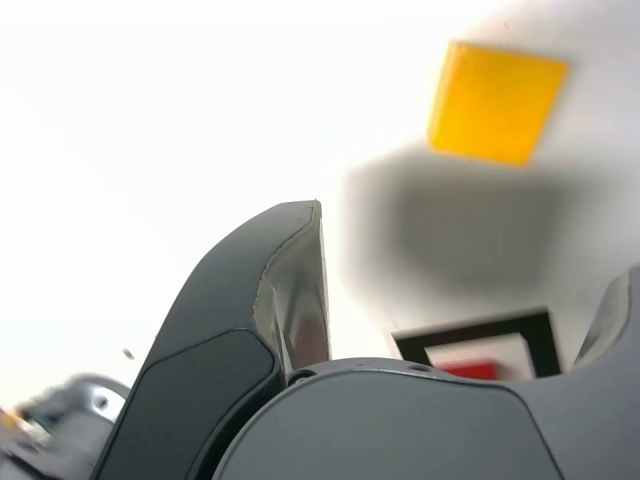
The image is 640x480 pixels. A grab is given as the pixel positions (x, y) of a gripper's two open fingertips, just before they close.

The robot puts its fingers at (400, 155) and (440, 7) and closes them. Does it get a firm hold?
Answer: No

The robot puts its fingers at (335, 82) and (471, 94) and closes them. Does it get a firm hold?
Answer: No

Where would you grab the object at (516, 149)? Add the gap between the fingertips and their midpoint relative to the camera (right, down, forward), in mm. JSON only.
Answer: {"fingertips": [[415, 89], [563, 114]], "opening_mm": 68, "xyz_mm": [80, -65, 181]}

